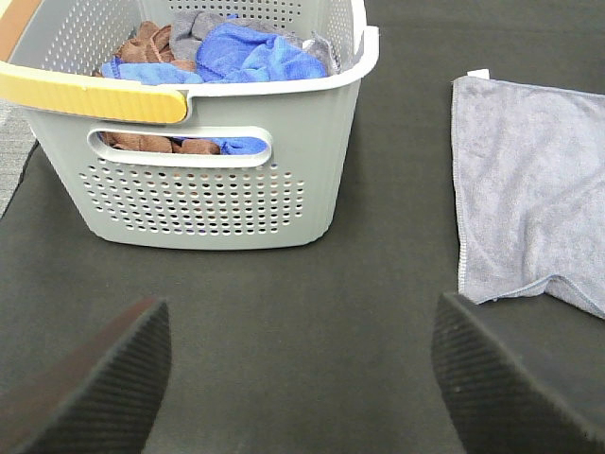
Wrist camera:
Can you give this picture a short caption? Laundry basket on a dark surface
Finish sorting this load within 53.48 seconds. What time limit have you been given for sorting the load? You have 53.48 seconds to sort the load.
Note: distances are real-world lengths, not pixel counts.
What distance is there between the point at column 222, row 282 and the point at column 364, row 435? ~0.167 metres
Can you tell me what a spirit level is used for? It is used to check whether a surface is perfectly horizontal or vertical.
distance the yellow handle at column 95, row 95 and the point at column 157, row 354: ~0.210 metres
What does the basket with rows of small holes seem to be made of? It seems to be made of plastic.
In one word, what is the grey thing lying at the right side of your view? Cloth
